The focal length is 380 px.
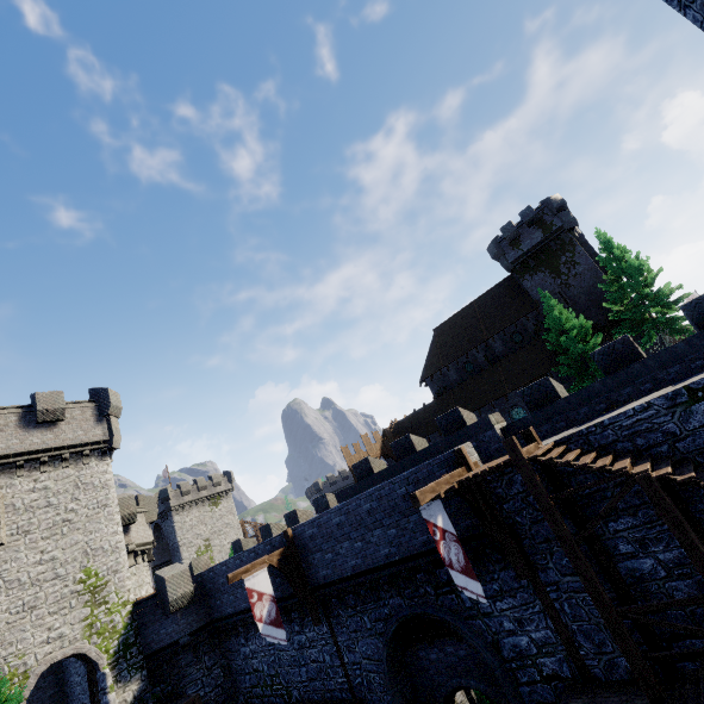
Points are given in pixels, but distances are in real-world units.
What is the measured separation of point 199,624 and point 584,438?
22.5 meters

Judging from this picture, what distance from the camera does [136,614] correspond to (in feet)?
70.0

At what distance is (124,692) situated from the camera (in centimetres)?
1940

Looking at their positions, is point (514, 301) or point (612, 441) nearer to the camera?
point (612, 441)

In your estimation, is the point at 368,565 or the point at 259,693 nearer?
the point at 368,565

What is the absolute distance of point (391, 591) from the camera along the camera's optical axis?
1488cm

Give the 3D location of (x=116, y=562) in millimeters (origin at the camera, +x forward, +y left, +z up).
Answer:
(21777, 13098, -11681)

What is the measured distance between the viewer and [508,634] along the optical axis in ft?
40.1

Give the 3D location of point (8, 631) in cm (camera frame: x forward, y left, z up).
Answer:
(1791, 1555, -1266)

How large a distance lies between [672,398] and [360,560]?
12020mm

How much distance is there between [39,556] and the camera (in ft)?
65.1

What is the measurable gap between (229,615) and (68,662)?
1090 cm

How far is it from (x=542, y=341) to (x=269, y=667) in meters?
31.8

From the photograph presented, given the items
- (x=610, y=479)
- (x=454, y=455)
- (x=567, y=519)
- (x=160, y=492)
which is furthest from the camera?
(x=160, y=492)

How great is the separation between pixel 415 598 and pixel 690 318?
13501mm

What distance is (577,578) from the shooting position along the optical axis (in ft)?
36.0

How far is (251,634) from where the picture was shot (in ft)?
67.8

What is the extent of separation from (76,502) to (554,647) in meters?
23.9

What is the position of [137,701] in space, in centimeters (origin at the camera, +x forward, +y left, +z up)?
(1956, 1057, -1721)

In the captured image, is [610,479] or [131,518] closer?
[610,479]

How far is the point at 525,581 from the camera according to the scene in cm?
1188

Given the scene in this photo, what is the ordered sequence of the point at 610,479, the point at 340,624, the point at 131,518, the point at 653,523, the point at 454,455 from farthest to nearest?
the point at 131,518, the point at 340,624, the point at 454,455, the point at 653,523, the point at 610,479

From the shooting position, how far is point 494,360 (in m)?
40.0
